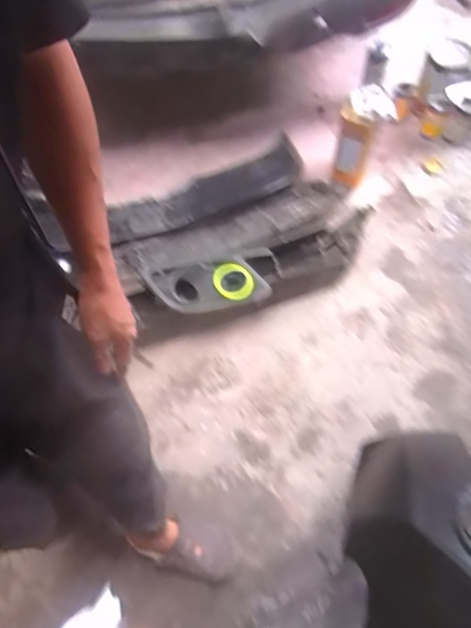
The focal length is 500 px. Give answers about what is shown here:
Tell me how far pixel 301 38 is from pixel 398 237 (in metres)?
0.639

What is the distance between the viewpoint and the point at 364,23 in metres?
1.440

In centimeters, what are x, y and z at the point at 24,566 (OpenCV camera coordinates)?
(-46.3, 55.5, 109.1)

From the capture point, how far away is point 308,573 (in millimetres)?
1119

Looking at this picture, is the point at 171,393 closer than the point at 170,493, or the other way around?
the point at 170,493

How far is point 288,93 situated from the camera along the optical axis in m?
1.870

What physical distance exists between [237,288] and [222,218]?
36.0 cm

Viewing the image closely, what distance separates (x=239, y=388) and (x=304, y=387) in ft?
0.561

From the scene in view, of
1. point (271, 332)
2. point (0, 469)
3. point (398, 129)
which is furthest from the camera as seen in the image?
point (398, 129)

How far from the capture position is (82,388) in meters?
0.629

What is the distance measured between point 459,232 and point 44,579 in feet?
4.716

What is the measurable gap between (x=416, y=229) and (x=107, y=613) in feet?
4.493

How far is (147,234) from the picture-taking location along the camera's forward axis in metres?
1.411

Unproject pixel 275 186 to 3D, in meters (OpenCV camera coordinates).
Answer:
(0.127, -0.408, 1.579)

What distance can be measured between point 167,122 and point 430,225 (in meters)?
0.921

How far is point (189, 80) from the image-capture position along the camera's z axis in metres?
1.572

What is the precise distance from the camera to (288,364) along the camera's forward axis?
1333 mm

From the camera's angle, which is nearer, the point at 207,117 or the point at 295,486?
the point at 295,486

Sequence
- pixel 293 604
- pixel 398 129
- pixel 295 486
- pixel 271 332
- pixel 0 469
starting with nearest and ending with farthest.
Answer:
pixel 0 469
pixel 293 604
pixel 295 486
pixel 271 332
pixel 398 129

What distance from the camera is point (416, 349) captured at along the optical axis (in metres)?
1.353

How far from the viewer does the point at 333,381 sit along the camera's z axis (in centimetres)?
131.2

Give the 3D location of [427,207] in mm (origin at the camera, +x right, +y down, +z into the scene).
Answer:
(598, -331, 1544)

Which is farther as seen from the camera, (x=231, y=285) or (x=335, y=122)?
(x=335, y=122)
